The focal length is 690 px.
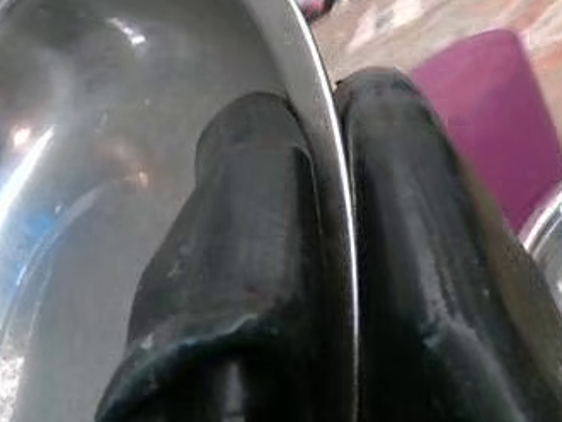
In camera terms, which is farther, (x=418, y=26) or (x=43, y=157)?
(x=418, y=26)

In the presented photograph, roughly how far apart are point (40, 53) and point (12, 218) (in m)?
0.05

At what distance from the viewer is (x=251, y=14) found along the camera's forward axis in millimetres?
104

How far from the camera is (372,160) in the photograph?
72mm

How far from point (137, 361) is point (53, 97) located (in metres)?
0.14

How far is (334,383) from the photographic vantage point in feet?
0.23

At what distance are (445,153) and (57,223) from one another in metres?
0.15

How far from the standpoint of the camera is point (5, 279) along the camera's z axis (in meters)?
0.20

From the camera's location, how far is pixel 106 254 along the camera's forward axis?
175 millimetres

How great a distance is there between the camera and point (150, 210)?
6.44 inches

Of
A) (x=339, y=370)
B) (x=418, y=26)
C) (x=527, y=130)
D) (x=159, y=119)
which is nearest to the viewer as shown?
(x=339, y=370)

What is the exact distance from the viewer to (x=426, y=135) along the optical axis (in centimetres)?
7.6

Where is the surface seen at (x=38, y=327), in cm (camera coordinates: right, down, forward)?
(-6.7, 3.2, 19.1)

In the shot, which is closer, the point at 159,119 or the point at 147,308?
the point at 147,308

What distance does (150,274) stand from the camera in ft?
0.24

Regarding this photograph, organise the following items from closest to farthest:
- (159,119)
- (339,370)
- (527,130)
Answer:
(339,370) → (159,119) → (527,130)

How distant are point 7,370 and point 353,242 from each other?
156mm

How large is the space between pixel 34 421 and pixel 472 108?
0.16 meters

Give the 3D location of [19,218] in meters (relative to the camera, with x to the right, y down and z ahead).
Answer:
(-0.077, 0.002, 0.204)

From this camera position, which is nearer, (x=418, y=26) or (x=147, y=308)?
(x=147, y=308)

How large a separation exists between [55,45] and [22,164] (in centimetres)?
4.0

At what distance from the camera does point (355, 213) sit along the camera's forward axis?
7.2cm

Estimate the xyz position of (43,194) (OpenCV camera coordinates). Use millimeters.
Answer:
(-69, -5, 200)
